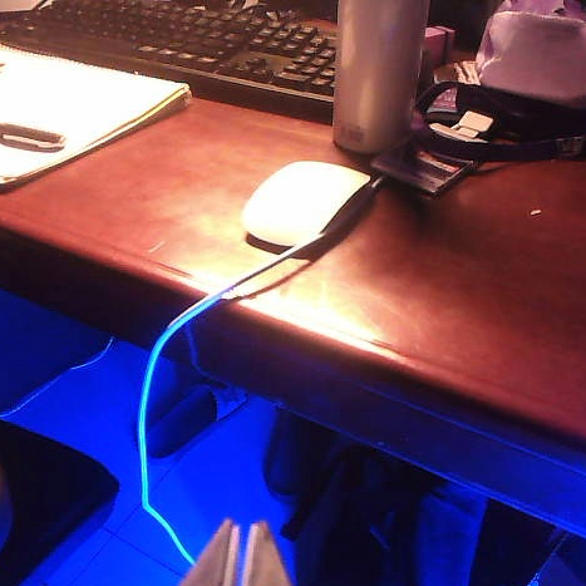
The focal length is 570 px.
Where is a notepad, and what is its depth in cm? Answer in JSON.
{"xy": [28, 106], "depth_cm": 51.4}
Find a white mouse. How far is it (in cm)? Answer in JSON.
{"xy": [305, 202], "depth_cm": 37.7}
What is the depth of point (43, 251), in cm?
36.2
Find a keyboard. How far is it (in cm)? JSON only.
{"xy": [203, 43], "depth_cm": 60.5}
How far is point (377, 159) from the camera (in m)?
0.439
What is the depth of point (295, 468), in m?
1.094
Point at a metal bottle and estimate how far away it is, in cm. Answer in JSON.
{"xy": [380, 69], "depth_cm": 42.3}
